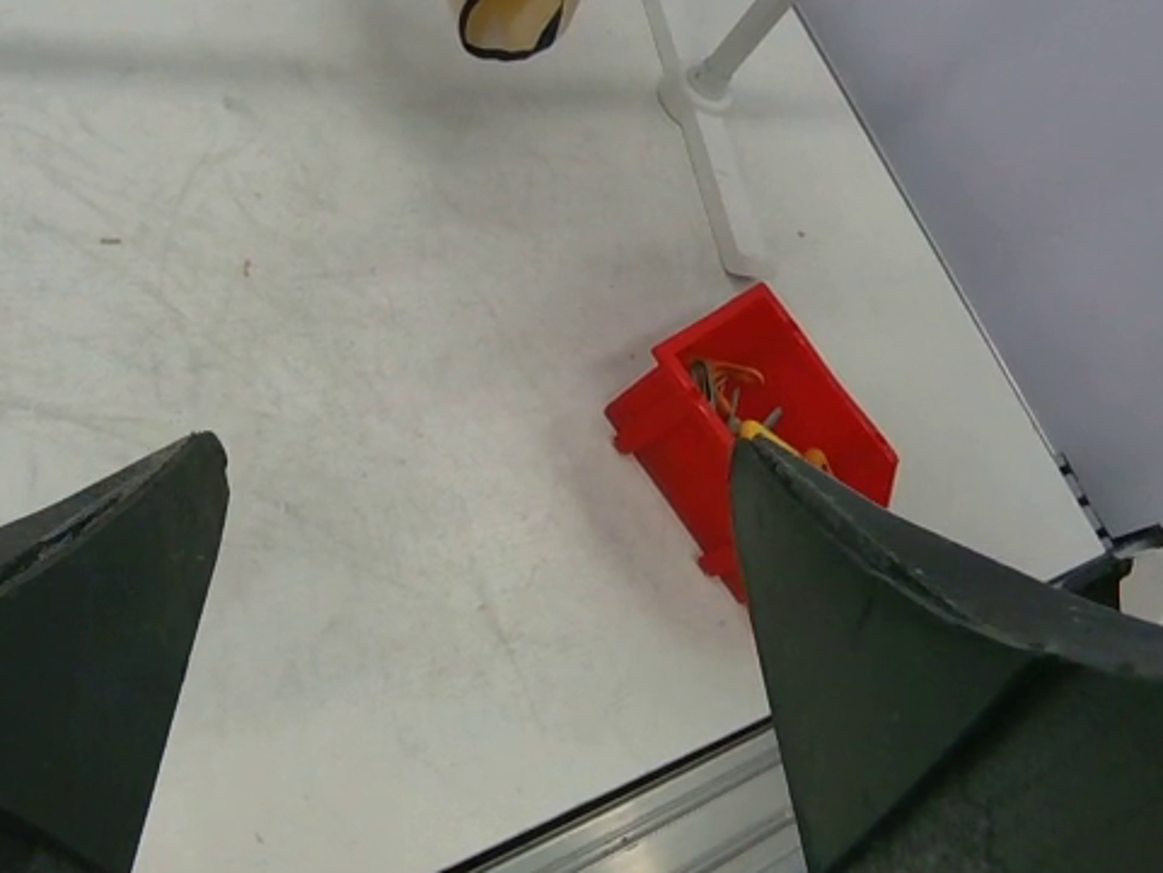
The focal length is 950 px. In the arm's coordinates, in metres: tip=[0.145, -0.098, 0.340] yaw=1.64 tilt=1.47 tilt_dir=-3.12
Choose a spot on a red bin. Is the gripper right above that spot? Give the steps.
Red bin: at (666, 419)
Going straight down, the gripper lands at: (147, 760)
Error right in the picture ≈ 0.241 m
Error up in the picture ≈ 0.200 m
Picture right, in the arm's axes = (cos(yaw), sin(yaw)) = (cos(1.64), sin(1.64)) = (-0.069, 0.998)
Picture up, in the arm's axes = (-sin(yaw), cos(yaw)) = (-0.998, -0.069)
Move = error right × picture right + error up × picture up = 0.241 × (-0.069, 0.998) + 0.200 × (-0.998, -0.069) = (-0.216, 0.227) m
Goal = tip + move = (0.145, -0.098) + (-0.216, 0.227) = (-0.071, 0.129) m
Distance to move = √((-0.216)² + 0.227²) = 0.313 m
Lined up (within 0.02 m)? 0.313 ≥ 0.02, so no
